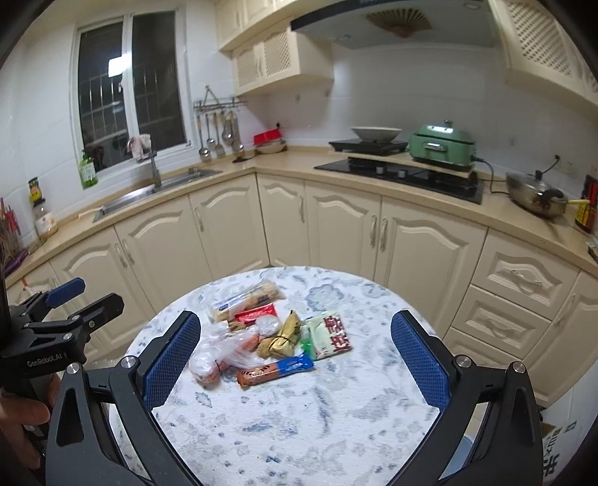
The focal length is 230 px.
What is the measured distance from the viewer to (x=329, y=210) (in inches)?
39.51

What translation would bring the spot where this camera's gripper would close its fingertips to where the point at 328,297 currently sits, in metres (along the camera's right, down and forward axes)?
(0.066, 0.062, 0.307)

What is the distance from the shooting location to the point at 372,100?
1118mm

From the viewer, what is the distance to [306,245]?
1.231m

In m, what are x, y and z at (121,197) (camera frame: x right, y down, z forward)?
(-1.144, -0.323, 1.197)

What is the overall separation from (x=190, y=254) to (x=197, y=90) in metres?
1.235

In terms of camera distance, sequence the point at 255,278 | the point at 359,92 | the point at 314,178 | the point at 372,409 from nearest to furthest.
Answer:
the point at 372,409
the point at 255,278
the point at 314,178
the point at 359,92

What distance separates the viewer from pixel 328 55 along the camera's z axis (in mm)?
1111

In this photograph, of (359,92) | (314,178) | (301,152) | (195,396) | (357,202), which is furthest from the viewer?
(301,152)

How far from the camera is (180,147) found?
4.890 ft

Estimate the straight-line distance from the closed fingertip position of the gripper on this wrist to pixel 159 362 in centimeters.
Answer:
8.0

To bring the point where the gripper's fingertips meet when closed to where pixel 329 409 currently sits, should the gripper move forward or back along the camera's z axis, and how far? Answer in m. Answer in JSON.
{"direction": "forward", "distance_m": 0.116}

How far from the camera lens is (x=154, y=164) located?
1.242 m

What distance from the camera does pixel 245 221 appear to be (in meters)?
1.374

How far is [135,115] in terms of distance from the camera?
1154 millimetres

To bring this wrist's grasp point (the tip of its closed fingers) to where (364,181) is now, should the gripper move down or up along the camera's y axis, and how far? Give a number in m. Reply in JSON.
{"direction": "up", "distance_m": 0.279}

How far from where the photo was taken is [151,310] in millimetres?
1130

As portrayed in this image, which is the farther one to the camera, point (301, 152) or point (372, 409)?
point (301, 152)

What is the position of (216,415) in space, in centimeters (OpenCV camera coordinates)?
(-10.6, 23.3, 24.1)

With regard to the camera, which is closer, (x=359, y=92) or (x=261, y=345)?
(x=261, y=345)

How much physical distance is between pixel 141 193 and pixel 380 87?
1.567 meters

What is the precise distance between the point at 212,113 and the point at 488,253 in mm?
1881

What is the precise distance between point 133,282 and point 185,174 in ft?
2.682

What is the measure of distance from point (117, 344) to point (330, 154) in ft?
5.973

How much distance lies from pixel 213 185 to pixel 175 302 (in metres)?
0.862

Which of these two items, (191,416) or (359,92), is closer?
(191,416)

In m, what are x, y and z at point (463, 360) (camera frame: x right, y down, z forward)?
(0.064, 0.043, 0.062)
